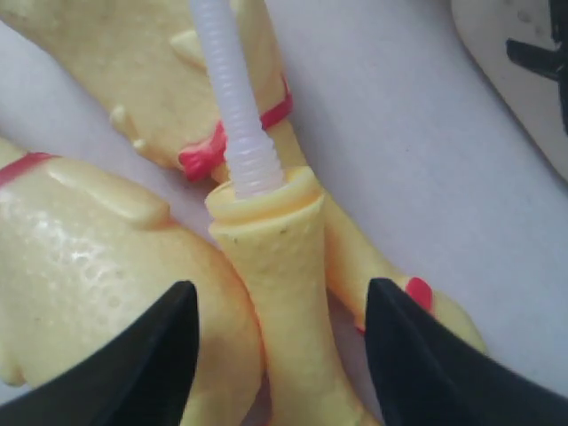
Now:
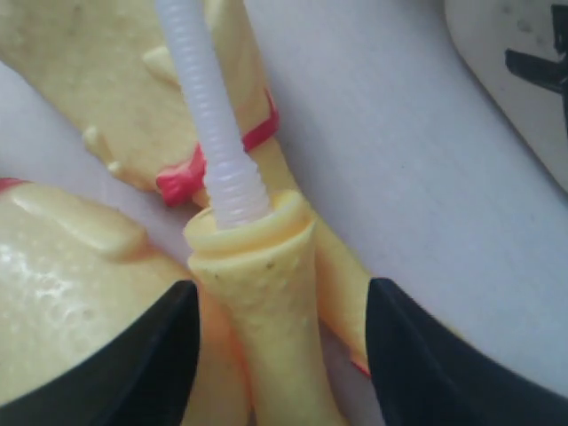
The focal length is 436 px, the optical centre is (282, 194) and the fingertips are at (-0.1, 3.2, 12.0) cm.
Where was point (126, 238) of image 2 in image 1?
[152, 209]
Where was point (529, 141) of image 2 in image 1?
[528, 127]
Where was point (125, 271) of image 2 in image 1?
[152, 238]
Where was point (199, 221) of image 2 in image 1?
[219, 192]
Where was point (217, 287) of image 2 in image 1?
[236, 251]
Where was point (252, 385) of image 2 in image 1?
[265, 344]
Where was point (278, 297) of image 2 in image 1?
[290, 260]
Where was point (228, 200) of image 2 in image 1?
[247, 172]
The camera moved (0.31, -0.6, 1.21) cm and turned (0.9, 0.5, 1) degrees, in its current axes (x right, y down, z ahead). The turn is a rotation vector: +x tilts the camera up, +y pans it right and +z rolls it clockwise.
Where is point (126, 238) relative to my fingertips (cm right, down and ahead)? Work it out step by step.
Same point in image 1: (152, 209)
Lens distortion: small
With the camera's turn undone = (152, 209) rotated by (-0.9, -0.5, -1) degrees = (148, 218)
Shift in x = 148 − 126 = 22 px
Pixels from centre = 148 − 282 = -134 px
Depth = (focal length × move right − pixels from centre × move ahead) / shift = (436 × 0.31 − (-134) × 1.21) / 22 = (135.16 − (-162.14)) / 22 = 297.3 / 22 = 13.5 cm
Right of the camera = (x − centre x) × depth / focal length = (126 − 282) × 13.5 / 436 = -4.8 cm
Down from the camera = (y − centre y) × depth / focal length = (238 − 194) × 13.5 / 436 = 1.4 cm
Offset = (right, down, depth) − fingertips = (-4.8, 1.4, 13.5) − (-0.1, 3.2, 12.0) = (-4.7, -1.8, 1.5) cm
Is that point where the fingertips would close? no
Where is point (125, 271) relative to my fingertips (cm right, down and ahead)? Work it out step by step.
Same point in image 1: (152, 238)
Lens distortion: small
With the camera's turn undone = (152, 238) rotated by (-0.9, -0.5, -1) degrees = (148, 247)
Shift in y = 247 − 271 = -24 px
Pixels from centre = 247 − 194 = 53 px
Depth = (focal length × move down − pixels from centre × move ahead) / shift = (436 × (-0.6) − 53 × 1.21) / (-24) = (-261.6 − 64.13) / (-24) = -325.73 / (-24) = 13.6 cm
Right of the camera = (x − centre x) × depth / focal length = (125 − 282) × 13.6 / 436 = -4.9 cm
Down from the camera = (y − centre y) × depth / focal length = (271 − 194) × 13.6 / 436 = 2.4 cm
Offset = (right, down, depth) − fingertips = (-4.9, 2.4, 13.6) − (-0.1, 3.2, 12.0) = (-4.8, -0.8, 1.6) cm
Is that point where the fingertips would close? no
